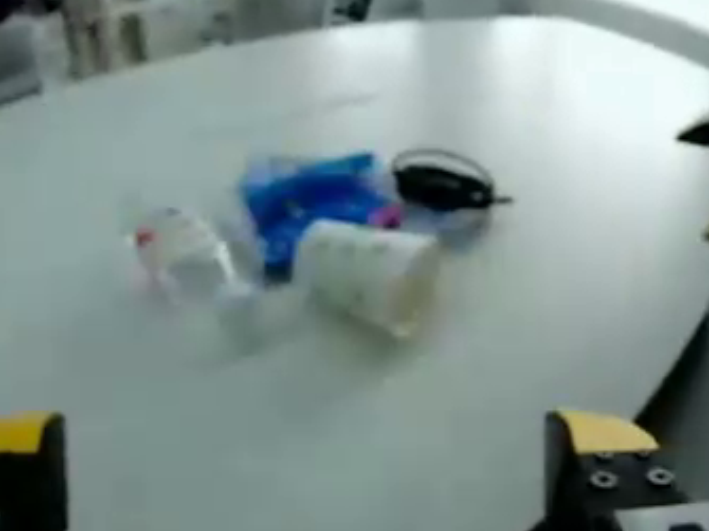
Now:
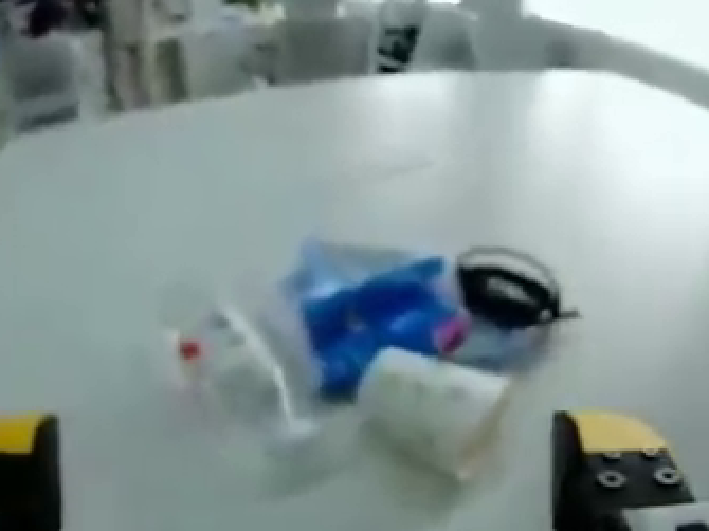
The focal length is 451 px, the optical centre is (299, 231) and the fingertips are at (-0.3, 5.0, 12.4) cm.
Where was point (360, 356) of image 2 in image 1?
[297, 232]
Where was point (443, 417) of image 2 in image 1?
[369, 270]
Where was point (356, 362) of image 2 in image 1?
[294, 237]
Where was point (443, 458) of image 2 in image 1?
[374, 311]
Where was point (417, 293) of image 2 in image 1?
[352, 184]
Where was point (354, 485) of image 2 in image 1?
[298, 345]
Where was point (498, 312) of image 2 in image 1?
[432, 199]
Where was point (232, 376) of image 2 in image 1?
[183, 254]
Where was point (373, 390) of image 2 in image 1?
[307, 255]
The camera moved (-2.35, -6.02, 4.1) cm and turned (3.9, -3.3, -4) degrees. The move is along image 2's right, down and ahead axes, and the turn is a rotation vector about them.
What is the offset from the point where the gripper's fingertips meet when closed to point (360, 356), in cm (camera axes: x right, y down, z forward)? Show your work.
In image 1: (297, 232)
Lens distortion: small
Without the rotation = (297, 232) rotated by (-3.9, 3.3, 4) degrees = (322, 264)
Parallax in y = 264 − 356 = -92 px
Pixels from centre = 264 − 231 = 33 px
Depth = (focal length × move down − pixels from centre × move ahead) / parallax = (451 × (-6.02) − 33 × 4.1) / (-92) = (-2715.02 − 135.3) / (-92) = -2850.32 / (-92) = 31.0 cm
Right of the camera ≈ 4.4 cm
Down from the camera ≈ 8.9 cm
Offset = (right, down, depth) − fingertips = (4.4, 8.9, 31.0) − (-0.3, 5.0, 12.4) = (4.7, 3.9, 18.6) cm
Would the fingertips close on that exact spot? no
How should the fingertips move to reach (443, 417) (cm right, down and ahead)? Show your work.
In image 1: (369, 270)
Lens distortion: too large to triangulate
Depth by eye ≈ 22.6 cm
Right of the camera ≈ 8.0 cm
Down from the camera ≈ 10.4 cm
Offset = (right, down, depth) − fingertips = (8.0, 10.4, 22.6) − (-0.3, 5.0, 12.4) = (8.3, 5.4, 10.2) cm
Would the fingertips close on that exact spot? no
